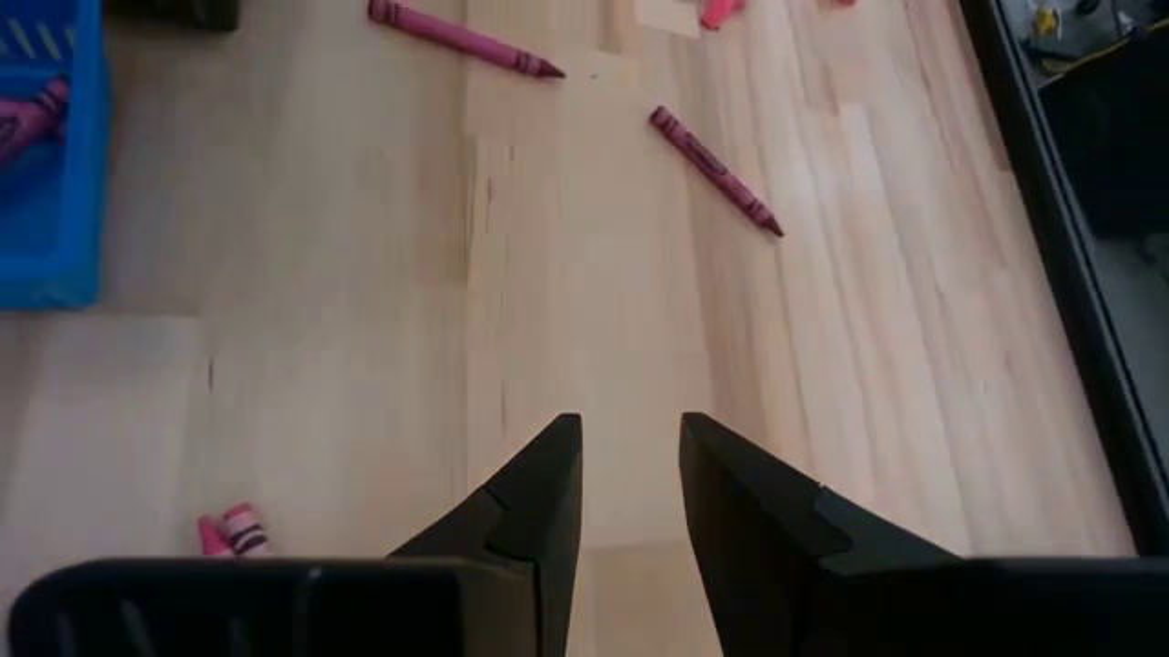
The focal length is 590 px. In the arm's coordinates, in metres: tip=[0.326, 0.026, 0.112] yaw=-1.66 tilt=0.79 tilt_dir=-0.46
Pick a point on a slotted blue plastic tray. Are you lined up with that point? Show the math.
Slotted blue plastic tray: pixel (50, 28)
Going straight down, the gripper lands at: (491, 492)
Offset right in the picture ≈ -0.163 m
Offset up in the picture ≈ 0.140 m
Picture right, in the arm's axes = (cos(yaw), sin(yaw)) = (cos(-1.66), sin(-1.66)) = (-0.089, -0.996)
Picture up, in the arm's axes = (-sin(yaw), cos(yaw)) = (0.996, -0.089)
Move = offset right * picture right + offset up * picture up = -0.163 * (-0.089, -0.996) + 0.140 * (0.996, -0.089) = (0.154, 0.150) m
Goal = tip + move = (0.326, 0.026) + (0.154, 0.150) = (0.480, 0.176) m
Distance to move = sqrt(0.154^2 + 0.150^2) = 0.215 m
Lined up (within 0.02 m)? 0.215 >= 0.02, so no
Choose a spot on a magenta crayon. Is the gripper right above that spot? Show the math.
Magenta crayon: pixel (663, 119)
Going straight down, the gripper lands at: (491, 492)
Offset right in the picture ≈ 0.076 m
Offset up in the picture ≈ 0.188 m
Picture right, in the arm's axes = (cos(yaw), sin(yaw)) = (cos(-1.66), sin(-1.66)) = (-0.089, -0.996)
Picture up, in the arm's axes = (-sin(yaw), cos(yaw)) = (0.996, -0.089)
Move = offset right * picture right + offset up * picture up = 0.076 * (-0.089, -0.996) + 0.188 * (0.996, -0.089) = (0.180, -0.092) m
Goal = tip + move = (0.326, 0.026) + (0.180, -0.092) = (0.506, -0.066) m
Distance to move = sqrt(0.180^2 + (-0.092)^2) = 0.202 m
Lined up (within 0.02 m)? 0.202 >= 0.02, so no
